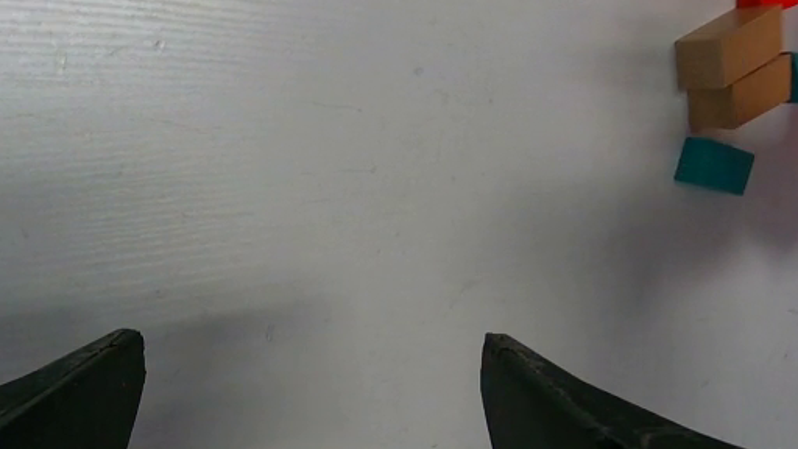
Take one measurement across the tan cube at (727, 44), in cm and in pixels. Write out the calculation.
Actual size ≈ 3.3 cm
Opposite edges: (714, 19), (744, 74)
Size in the image = √((744 - 714)² + (74 - 19)²) = 63 px
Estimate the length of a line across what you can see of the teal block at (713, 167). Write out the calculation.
Actual size ≈ 2.5 cm
Opposite edges: (709, 188), (720, 142)
Size in the image = √((720 - 709)² + (188 - 142)²) = 47 px
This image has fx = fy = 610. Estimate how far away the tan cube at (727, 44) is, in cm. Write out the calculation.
Distance from the camera = focal length × actual size / size in the image = 610 × 3.3 / 63 = 32.0 cm
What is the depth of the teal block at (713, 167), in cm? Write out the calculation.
Distance from the camera = focal length × actual size / size in the image = 610 × 2.5 / 47 = 32.4 cm
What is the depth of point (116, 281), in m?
0.21
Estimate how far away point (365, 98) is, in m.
0.24
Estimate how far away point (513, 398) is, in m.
0.12
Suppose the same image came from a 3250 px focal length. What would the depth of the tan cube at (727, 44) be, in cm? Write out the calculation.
Distance from the camera = focal length × actual size / size in the image = 3250 × 3.3 / 63 = 170.2 cm
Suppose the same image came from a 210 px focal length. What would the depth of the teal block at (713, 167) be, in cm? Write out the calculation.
Distance from the camera = focal length × actual size / size in the image = 210 × 2.5 / 47 = 11.2 cm
